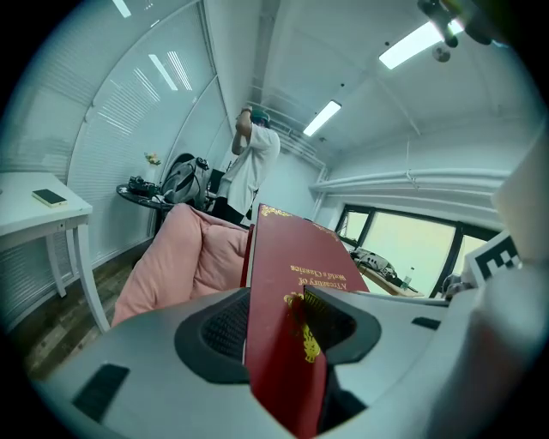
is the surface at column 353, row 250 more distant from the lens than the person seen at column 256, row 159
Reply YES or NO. YES
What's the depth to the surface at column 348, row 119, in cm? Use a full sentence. The z-distance from the camera to the surface at column 348, row 119 is 201.0 centimetres.
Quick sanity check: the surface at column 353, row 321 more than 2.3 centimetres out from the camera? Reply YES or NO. YES
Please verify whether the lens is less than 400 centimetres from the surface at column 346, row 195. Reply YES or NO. YES
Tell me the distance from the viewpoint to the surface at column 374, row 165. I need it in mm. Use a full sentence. The surface at column 374, row 165 lies at roughly 2070 millimetres from the camera.
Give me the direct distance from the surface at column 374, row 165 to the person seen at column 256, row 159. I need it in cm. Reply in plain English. Straight-line distance, the surface at column 374, row 165 to the person seen at column 256, row 159: 246.9 centimetres.
